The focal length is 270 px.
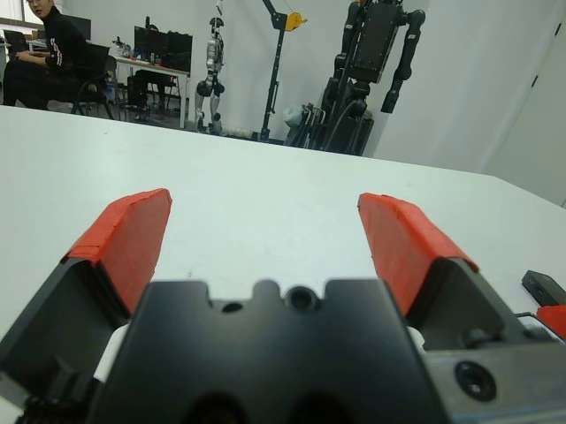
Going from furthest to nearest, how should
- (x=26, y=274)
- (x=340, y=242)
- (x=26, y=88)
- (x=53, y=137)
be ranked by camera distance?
(x=26, y=88)
(x=53, y=137)
(x=340, y=242)
(x=26, y=274)

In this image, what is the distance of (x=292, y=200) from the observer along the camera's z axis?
0.393 m

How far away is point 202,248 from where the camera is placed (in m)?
0.245

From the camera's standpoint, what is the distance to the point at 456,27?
2.441m

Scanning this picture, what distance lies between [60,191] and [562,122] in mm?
3876

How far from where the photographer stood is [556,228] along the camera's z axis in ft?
1.907

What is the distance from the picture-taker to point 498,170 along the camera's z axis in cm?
304.6

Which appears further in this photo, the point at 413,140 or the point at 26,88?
the point at 413,140

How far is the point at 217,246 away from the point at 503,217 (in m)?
0.628

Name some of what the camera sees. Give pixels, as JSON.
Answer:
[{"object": "seated person", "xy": [64, 48]}]

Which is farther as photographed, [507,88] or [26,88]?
[507,88]

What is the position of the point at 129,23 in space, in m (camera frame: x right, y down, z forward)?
(-1.693, -2.468, 3.259)

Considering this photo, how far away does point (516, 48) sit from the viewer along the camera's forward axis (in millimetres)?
2531

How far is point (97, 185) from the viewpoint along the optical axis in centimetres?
30.6

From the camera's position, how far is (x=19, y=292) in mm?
164

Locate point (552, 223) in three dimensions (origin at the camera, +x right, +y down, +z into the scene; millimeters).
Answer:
(683, 2, 615)

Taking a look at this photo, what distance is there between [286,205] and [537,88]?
391.5cm

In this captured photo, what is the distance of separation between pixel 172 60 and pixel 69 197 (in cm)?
371.8
